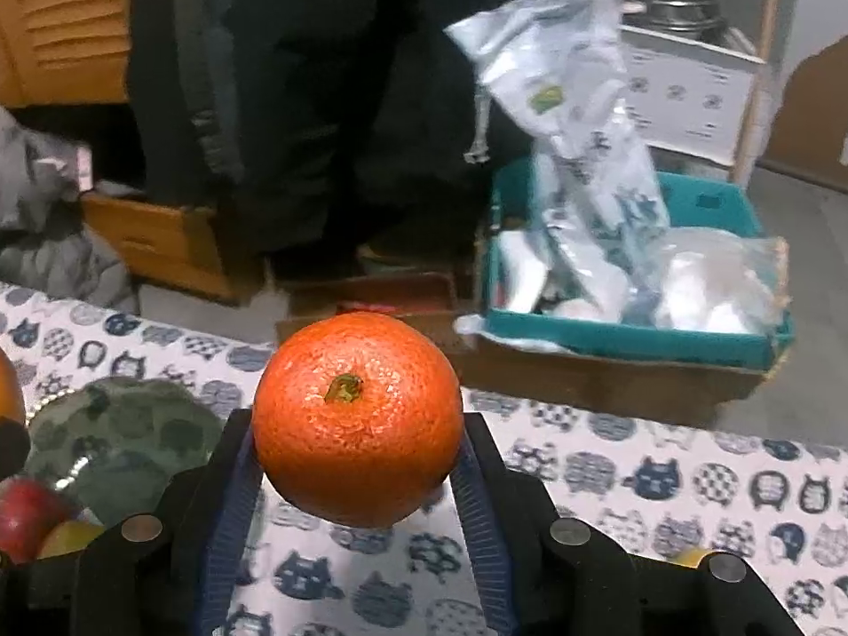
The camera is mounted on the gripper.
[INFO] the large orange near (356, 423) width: 4.0 centimetres
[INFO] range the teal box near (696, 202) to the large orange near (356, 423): 71.8 centimetres
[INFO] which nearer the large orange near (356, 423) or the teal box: the large orange
